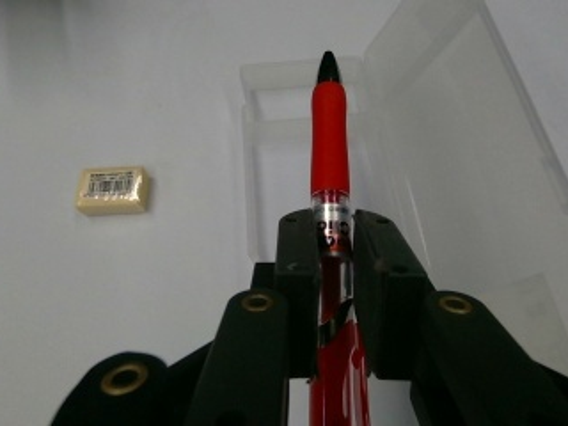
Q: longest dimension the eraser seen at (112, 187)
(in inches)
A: Probably 1.4 in.
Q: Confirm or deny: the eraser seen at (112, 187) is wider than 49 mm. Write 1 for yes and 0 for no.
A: 0
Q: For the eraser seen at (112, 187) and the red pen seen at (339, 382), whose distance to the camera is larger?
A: Looks like the eraser.
